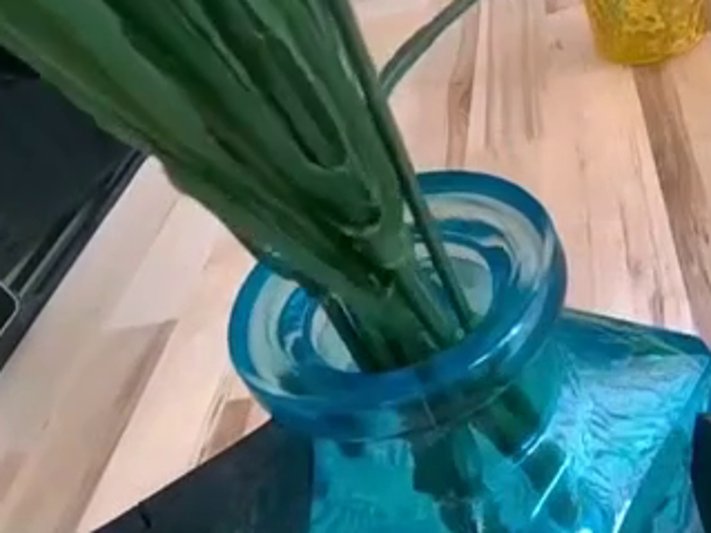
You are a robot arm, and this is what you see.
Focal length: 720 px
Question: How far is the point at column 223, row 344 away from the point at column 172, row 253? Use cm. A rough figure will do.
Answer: 10 cm

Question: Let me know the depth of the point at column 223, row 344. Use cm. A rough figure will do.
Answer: I'd say 32 cm.

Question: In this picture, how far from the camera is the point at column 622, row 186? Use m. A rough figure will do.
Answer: Estimated at 0.30 m.

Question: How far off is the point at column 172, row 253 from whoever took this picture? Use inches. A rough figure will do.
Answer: Maybe 16 in.

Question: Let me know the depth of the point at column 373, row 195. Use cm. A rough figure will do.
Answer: Its depth is about 8 cm.

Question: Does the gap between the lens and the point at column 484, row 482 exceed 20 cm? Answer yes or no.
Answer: no

